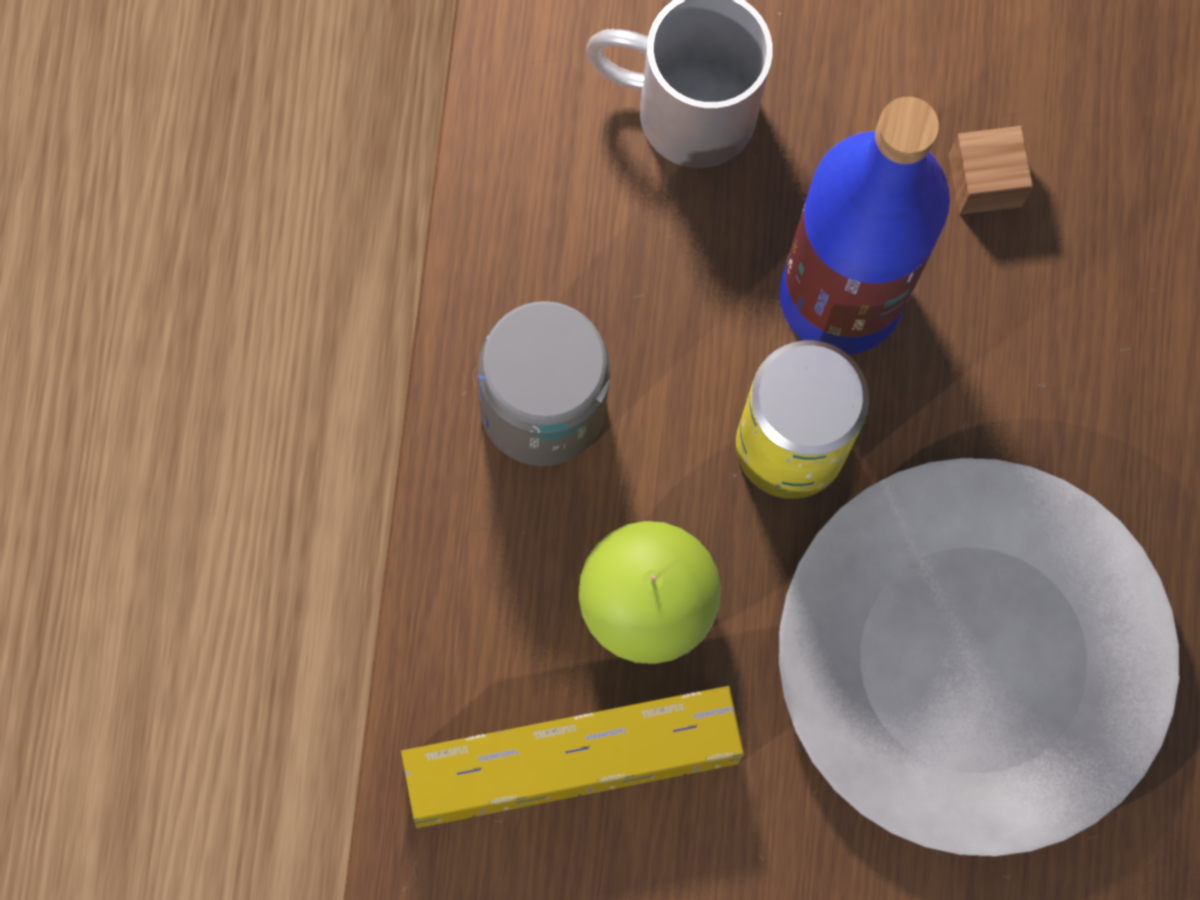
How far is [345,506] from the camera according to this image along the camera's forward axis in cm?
253.8

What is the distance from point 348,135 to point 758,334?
966 mm

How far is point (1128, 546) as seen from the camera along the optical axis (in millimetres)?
1688

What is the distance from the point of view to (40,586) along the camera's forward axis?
251.3 cm

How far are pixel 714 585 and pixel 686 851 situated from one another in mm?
157

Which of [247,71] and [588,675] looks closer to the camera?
[588,675]

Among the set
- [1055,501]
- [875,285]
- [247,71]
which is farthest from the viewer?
[247,71]

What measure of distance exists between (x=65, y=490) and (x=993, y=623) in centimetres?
109.8

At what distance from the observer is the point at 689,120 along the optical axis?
5.515ft

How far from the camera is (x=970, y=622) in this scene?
5.557ft

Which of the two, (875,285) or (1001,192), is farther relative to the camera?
(1001,192)

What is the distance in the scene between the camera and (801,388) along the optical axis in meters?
1.602

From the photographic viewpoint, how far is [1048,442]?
172.5 cm

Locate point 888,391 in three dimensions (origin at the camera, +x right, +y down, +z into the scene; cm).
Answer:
(17.4, -3.5, 172.9)

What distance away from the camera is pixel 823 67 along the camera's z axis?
1776 mm

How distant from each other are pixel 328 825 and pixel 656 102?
98.0cm

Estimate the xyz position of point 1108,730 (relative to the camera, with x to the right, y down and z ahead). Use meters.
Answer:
(0.296, 0.164, 1.674)
